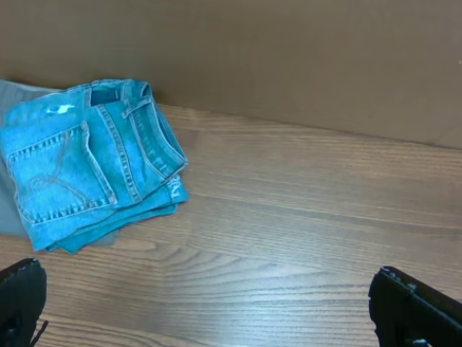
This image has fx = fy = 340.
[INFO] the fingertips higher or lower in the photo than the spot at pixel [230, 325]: higher
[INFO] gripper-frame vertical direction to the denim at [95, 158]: down
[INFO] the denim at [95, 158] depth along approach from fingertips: 366 millimeters
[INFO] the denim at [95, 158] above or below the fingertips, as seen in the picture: above
